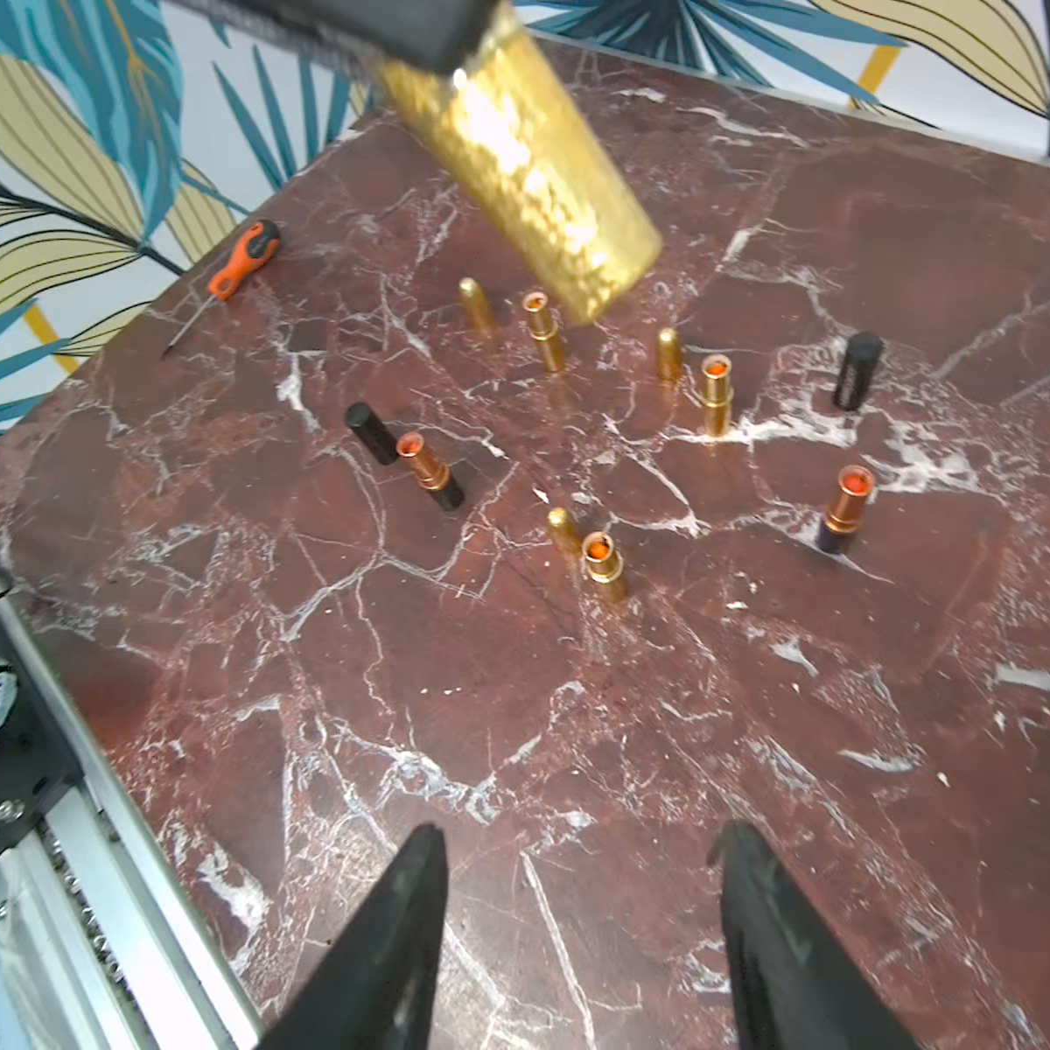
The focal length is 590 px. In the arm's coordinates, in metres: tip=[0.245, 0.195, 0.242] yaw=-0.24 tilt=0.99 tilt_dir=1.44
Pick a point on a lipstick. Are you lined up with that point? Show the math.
Lipstick: pixel (534, 174)
Going straight down, the gripper lands at: (656, 872)
Error right in the picture ~ 0.002 m
Error up in the picture ~ 0.075 m
Picture right, in the arm's axes = (cos(yaw), sin(yaw)) = (cos(-0.24), sin(-0.24)) = (0.971, -0.238)
Picture up, in the arm's axes = (-sin(yaw), cos(yaw)) = (0.238, 0.971)
Move = error right * picture right + error up * picture up = 0.002 * (0.971, -0.238) + 0.075 * (0.238, 0.971) = (0.020, 0.072) m
Target = tip + move = (0.245, 0.195) + (0.020, 0.072) = (0.265, 0.267) m
Distance to move = sqrt(0.020**2 + 0.072**2) = 0.075 m
Lined up (within 0.02 m)? 0.075 >= 0.02, so no
